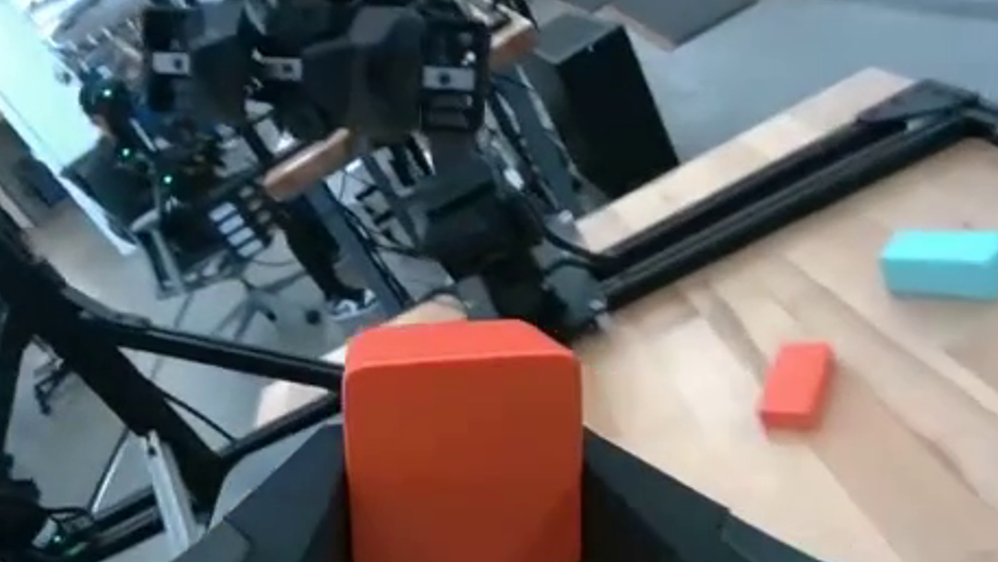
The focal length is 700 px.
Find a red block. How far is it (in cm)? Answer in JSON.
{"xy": [802, 366], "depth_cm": 43.2}
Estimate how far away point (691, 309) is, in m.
0.554
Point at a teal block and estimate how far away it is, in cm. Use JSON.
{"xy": [944, 263], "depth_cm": 41.9}
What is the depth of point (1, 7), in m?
4.572
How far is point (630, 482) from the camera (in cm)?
8.2
